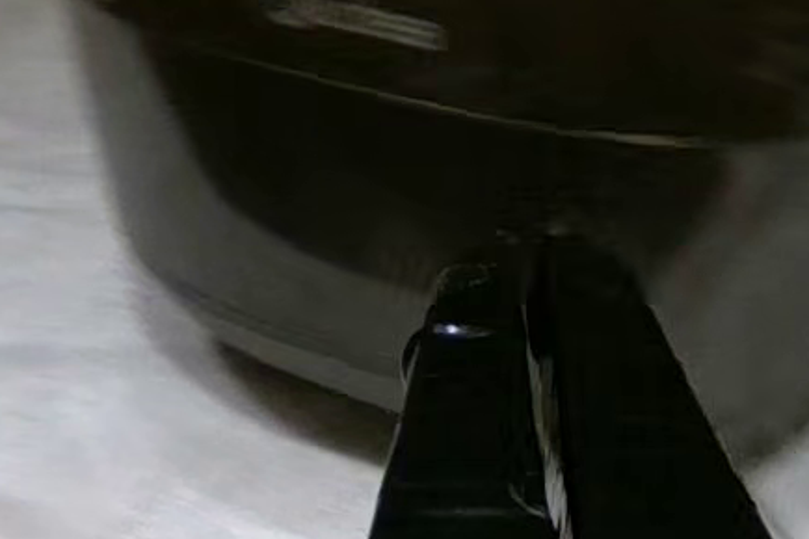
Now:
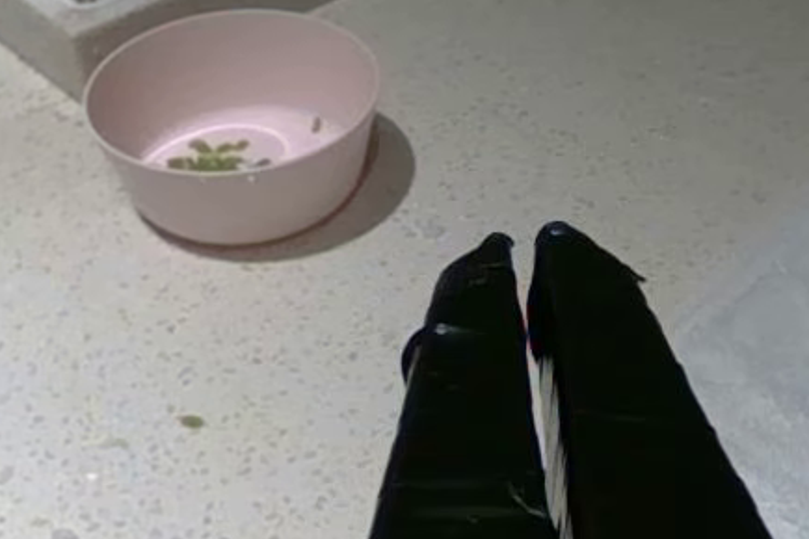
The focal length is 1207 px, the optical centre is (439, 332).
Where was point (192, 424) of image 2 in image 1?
out of view
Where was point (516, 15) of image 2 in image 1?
out of view
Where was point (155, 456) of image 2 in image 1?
out of view
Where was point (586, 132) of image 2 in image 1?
out of view
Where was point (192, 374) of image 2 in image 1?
out of view
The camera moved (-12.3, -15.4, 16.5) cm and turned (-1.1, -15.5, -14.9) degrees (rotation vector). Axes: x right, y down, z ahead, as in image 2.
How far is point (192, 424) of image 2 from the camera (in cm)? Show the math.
Same point in image 1: out of view, so can't triangulate
Estimated depth ≈ 41.4 cm
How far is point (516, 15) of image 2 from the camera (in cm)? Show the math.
Same point in image 1: out of view, so can't triangulate
Estimated depth ≈ 60.6 cm
